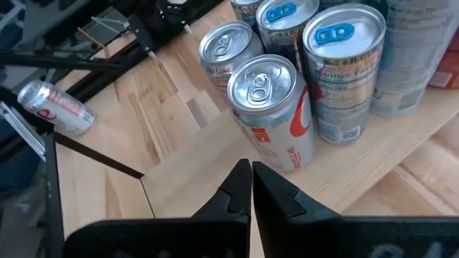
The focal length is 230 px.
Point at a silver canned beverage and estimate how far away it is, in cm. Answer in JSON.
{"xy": [268, 95], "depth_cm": 17.0}
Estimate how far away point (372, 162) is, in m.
0.236
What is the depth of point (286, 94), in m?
0.164
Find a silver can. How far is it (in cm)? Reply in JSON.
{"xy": [343, 35], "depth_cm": 15.6}
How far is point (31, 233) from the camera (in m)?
1.577
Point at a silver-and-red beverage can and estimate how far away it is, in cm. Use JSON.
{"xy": [230, 45], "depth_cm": 21.3}
